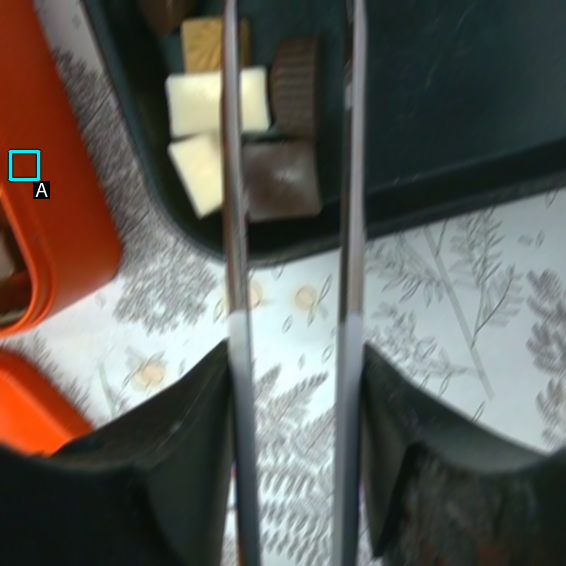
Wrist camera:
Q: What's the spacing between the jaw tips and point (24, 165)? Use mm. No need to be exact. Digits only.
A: 108
